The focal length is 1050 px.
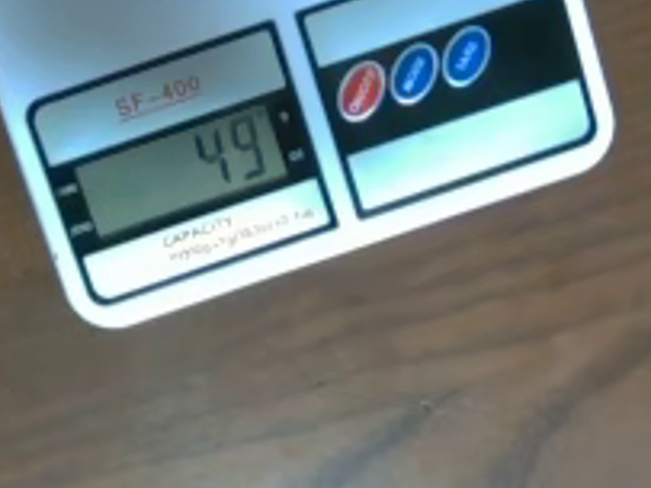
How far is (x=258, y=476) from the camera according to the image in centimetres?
28.5

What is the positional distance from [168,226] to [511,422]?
11.0cm

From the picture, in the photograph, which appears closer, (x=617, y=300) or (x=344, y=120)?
(x=344, y=120)

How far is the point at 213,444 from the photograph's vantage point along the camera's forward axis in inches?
11.20

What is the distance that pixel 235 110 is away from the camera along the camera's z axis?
10.74 inches

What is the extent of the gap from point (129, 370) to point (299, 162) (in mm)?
73

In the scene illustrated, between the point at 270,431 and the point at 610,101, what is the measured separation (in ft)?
0.432

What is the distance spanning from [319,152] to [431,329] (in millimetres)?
59

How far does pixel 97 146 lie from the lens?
26.7cm

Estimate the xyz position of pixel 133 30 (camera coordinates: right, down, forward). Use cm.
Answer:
(-5.0, -5.4, 26.8)

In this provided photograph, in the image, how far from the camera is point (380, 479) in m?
0.289

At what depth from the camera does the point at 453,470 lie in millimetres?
291

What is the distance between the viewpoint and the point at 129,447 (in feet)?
0.924

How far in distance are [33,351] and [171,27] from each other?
0.094 metres

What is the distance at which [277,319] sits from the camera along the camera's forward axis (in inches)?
11.39

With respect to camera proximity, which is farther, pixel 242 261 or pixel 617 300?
pixel 617 300

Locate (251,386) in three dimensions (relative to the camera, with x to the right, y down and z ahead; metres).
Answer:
(-0.021, 0.040, 0.287)

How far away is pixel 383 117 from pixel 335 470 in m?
0.097

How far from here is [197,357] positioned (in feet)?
0.938

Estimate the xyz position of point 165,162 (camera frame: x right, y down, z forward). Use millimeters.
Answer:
(-42, -21, 270)
